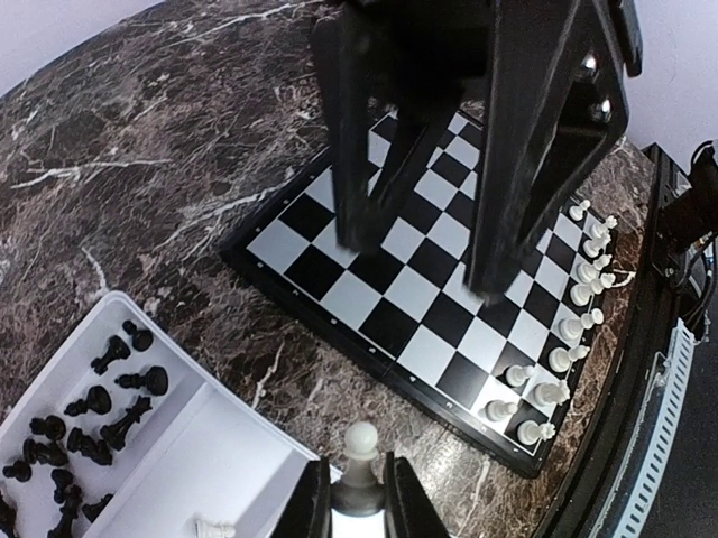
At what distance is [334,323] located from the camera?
252mm

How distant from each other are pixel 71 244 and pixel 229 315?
149 millimetres

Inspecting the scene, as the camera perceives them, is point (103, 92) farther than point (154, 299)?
Yes

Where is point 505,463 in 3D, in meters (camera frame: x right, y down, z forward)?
(0.115, 0.142, 0.243)

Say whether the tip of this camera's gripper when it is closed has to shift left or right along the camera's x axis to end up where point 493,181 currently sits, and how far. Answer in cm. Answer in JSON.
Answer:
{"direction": "right", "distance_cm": 3.0}

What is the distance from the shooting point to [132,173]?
0.289 meters

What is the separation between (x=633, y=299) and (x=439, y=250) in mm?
244

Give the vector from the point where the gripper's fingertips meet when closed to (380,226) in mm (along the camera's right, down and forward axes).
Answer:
(9, -69, 42)

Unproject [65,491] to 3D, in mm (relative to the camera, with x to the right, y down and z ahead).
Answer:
(-184, 143, 173)

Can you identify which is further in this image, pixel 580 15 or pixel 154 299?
pixel 154 299

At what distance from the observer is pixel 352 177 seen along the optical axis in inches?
4.70

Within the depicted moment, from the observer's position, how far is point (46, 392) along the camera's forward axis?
0.603ft

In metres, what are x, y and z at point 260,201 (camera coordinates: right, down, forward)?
(-0.071, -0.055, 0.300)

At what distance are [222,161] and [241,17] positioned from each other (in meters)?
0.258

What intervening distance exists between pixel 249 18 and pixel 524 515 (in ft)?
1.971

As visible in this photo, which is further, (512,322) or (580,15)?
(512,322)

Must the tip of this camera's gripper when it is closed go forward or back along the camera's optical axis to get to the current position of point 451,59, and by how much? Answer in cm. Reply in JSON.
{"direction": "forward", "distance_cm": 2.9}

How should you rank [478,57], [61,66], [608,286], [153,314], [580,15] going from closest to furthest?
[580,15]
[478,57]
[153,314]
[608,286]
[61,66]

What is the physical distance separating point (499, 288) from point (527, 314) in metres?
0.214

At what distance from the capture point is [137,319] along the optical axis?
23.3 cm

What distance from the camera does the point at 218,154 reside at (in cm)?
31.2

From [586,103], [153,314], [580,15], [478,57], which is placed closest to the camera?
[580,15]

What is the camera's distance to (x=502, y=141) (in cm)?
7.7

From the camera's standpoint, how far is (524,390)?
0.836 ft

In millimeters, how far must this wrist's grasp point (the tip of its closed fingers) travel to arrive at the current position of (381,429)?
161

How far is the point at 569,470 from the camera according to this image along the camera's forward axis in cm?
25.0

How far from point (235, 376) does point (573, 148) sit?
0.228 m
